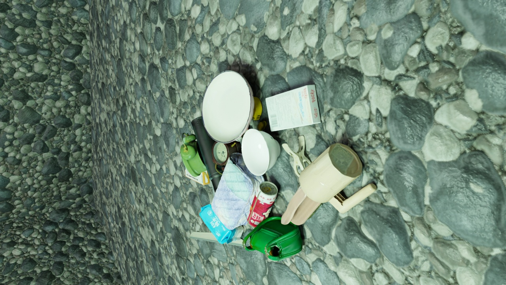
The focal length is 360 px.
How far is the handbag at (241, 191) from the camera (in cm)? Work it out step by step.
Edge pixels: (242, 158), (217, 217)
Physical span parallel to the image plane ≈ 18.4 cm
Span in pixels = √((242 − 217)² + (217 − 158)²) = 64 px
Distance = focal length × physical span / span in pixels = 360 × 18.4 / 64 = 103.5 cm
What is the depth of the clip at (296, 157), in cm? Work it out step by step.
Edge pixels: (283, 143), (299, 176)
Physical span parallel to the image plane ≈ 8.4 cm
Span in pixels = √((299 − 283)² + (176 − 143)²) = 37 px
Distance = focal length × physical span / span in pixels = 360 × 8.4 / 37 = 81.7 cm
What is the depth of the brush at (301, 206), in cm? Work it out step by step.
Edge pixels: (304, 193), (281, 223)
Physical span parallel to the image plane ≈ 8.7 cm
Span in pixels = √((304 − 281)² + (223 − 193)²) = 38 px
Distance = focal length × physical span / span in pixels = 360 × 8.7 / 38 = 82.4 cm
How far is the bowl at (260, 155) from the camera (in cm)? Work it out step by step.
Edge pixels: (256, 129), (256, 175)
Physical span parallel to the image plane ≈ 11.8 cm
Span in pixels = 175 − 129 = 46 px
Distance = focal length × physical span / span in pixels = 360 × 11.8 / 46 = 92.3 cm
